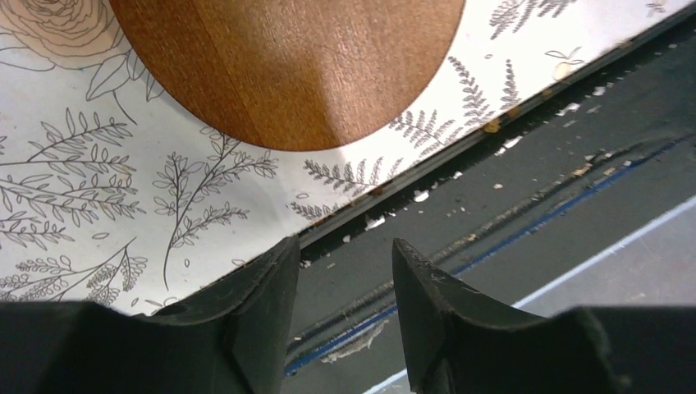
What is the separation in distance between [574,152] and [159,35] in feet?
0.638

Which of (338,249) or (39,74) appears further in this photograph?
(338,249)

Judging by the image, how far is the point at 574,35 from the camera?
0.498 ft

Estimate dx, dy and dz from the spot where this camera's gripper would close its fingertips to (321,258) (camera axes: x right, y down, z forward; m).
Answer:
(-0.012, 0.009, 0.023)

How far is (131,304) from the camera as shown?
0.155 m

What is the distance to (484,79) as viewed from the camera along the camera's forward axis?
15.0 cm

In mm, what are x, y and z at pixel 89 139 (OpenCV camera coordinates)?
(-88, -21, 118)

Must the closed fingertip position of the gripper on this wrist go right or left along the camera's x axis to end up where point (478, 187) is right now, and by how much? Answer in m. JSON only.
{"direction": "right", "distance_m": 0.068}

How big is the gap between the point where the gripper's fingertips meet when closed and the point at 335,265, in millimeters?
31

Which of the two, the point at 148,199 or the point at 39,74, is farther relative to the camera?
the point at 148,199

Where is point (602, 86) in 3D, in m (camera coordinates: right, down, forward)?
(0.123, -0.056, 0.170)

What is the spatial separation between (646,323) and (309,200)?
130 millimetres

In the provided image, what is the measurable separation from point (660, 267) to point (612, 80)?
0.186 meters

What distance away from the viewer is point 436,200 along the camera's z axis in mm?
174

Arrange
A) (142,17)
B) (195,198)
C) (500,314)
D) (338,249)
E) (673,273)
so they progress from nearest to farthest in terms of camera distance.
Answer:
(500,314), (142,17), (195,198), (338,249), (673,273)

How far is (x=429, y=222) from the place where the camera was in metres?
0.180

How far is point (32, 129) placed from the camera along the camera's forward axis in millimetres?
112

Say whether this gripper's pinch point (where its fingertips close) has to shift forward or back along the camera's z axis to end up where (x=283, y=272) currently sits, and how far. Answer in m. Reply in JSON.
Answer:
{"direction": "back", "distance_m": 0.036}

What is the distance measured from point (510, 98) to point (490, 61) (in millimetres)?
21

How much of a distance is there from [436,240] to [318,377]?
0.366 feet

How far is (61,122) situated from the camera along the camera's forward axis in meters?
0.114

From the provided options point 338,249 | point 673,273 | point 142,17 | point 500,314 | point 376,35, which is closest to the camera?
point 500,314

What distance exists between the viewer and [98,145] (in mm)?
120

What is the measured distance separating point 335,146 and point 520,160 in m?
0.102

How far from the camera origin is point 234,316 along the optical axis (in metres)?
0.069

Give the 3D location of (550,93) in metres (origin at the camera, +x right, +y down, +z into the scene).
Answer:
(0.095, -0.050, 0.165)

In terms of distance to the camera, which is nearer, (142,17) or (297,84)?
(142,17)
